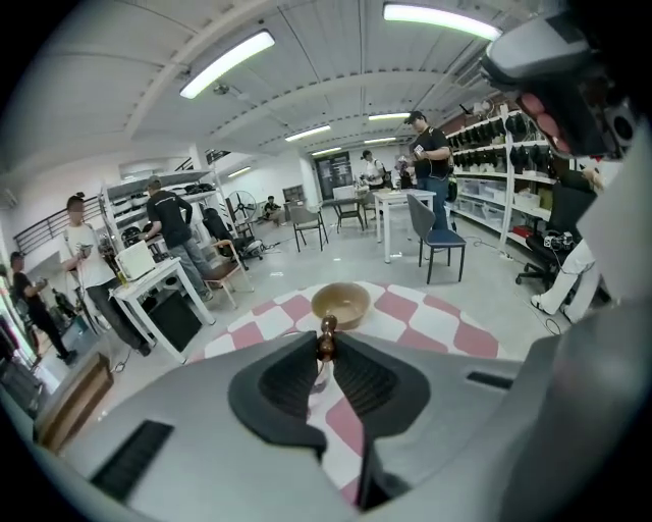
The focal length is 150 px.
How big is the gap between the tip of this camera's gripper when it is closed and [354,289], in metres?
0.206

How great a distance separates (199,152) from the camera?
2260 mm

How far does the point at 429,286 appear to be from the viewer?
1.292m

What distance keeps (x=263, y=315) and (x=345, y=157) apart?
228.64 inches

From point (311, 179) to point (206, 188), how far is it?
3.478 metres

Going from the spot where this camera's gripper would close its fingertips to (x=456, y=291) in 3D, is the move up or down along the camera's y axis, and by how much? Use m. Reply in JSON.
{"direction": "down", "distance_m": 0.246}

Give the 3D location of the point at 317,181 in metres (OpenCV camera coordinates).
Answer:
(-0.270, -2.712, 5.092)

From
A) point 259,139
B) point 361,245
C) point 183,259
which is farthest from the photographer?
point 259,139

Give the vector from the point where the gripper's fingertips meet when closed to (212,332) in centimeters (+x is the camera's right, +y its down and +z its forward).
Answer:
(-116.4, 71.2, 116.8)

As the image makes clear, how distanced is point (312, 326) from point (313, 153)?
5.907 m

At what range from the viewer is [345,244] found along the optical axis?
8.582 feet

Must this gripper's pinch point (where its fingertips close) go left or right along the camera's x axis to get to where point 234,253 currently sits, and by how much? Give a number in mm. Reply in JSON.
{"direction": "left", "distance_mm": 1013}

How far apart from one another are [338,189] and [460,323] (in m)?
3.218

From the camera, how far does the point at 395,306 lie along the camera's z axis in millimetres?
295

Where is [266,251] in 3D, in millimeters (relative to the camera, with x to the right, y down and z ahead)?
(-1239, -152, 3123)

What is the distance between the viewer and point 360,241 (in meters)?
2.618

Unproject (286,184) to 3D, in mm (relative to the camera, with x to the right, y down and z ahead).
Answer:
(-1338, -2613, 4984)

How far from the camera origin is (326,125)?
3091mm

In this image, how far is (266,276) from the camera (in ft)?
6.999

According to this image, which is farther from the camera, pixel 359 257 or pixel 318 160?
pixel 318 160

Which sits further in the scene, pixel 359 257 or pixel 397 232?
pixel 397 232

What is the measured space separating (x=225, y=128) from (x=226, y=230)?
248.2cm

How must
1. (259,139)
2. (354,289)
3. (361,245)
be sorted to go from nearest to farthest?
1. (354,289)
2. (361,245)
3. (259,139)

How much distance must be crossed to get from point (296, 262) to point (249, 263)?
1051 mm

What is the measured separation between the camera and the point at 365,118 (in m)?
3.524

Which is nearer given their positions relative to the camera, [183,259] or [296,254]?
[183,259]

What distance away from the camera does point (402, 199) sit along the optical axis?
1418 mm
